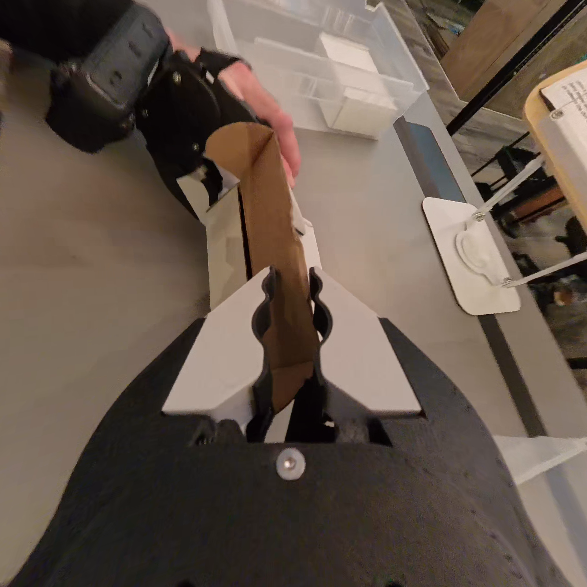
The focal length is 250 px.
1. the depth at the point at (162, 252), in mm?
About 255 millimetres.
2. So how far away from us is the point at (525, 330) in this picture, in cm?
About 43.1 centimetres.
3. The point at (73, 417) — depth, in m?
About 0.189 metres.
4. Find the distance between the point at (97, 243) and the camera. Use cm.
About 23.6 centimetres.
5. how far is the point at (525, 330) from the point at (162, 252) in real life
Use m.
About 0.581 metres.
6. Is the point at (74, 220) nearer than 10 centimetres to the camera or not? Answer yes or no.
No.
